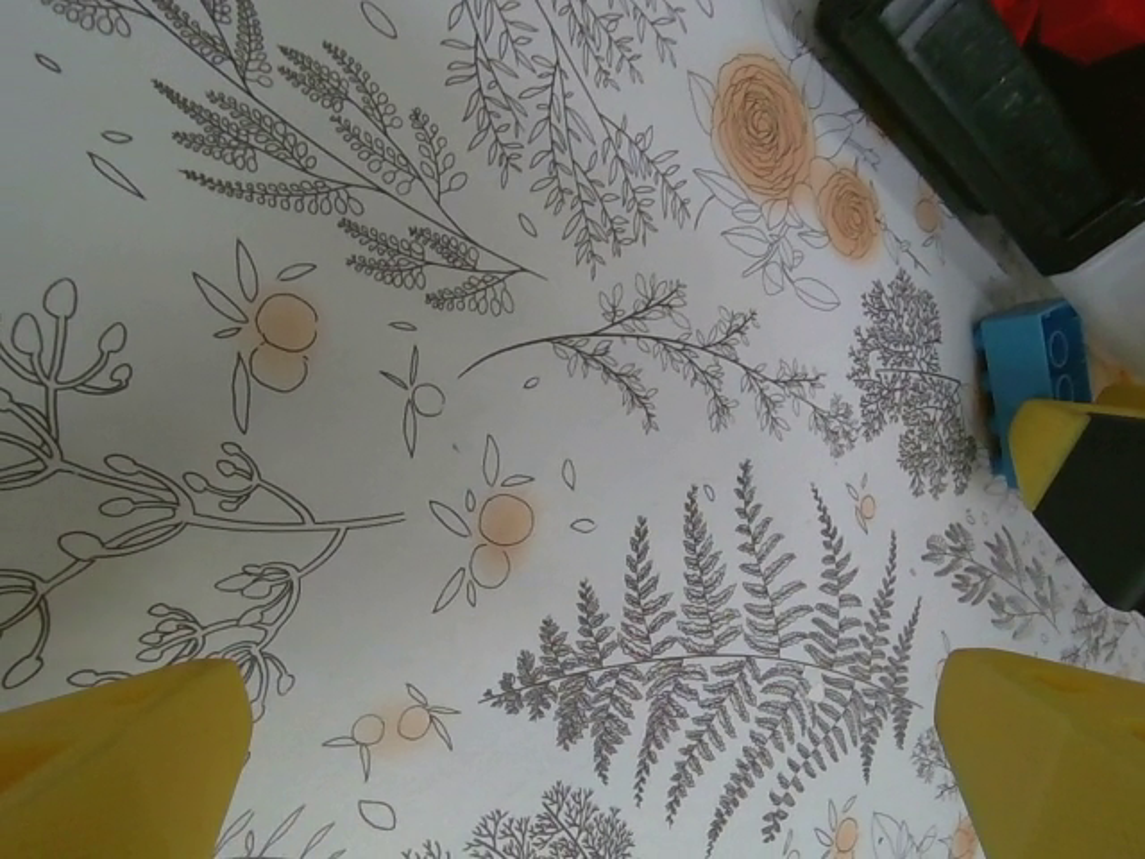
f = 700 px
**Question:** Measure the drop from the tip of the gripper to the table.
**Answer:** To bring its tips level with the table, the hand must descend 5.4 cm.

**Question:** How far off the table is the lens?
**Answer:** The lens's height over the table is 13.2 cm.

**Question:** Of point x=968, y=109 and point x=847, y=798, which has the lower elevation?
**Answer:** The one that's lower is point x=847, y=798.

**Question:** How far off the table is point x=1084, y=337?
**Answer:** Relative to the table, the height of point x=1084, y=337 is 2.5 cm.

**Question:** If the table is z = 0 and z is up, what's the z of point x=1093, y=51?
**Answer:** Relative to the table, the height of point x=1093, y=51 is 3.4 cm.

